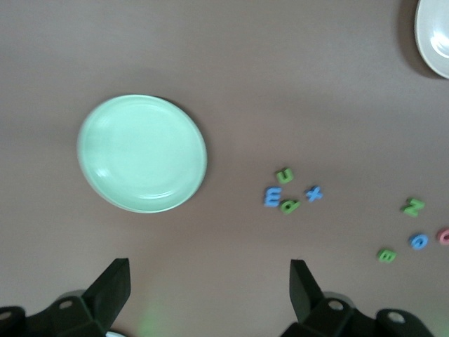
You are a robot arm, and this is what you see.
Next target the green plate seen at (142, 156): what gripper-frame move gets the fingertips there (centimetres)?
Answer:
13 cm to the left / 6 cm up / 30 cm forward
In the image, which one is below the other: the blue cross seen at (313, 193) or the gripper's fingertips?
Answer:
the gripper's fingertips
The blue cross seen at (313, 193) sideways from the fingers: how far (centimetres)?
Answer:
17 cm to the right
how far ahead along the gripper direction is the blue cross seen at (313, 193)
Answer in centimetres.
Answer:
33 cm
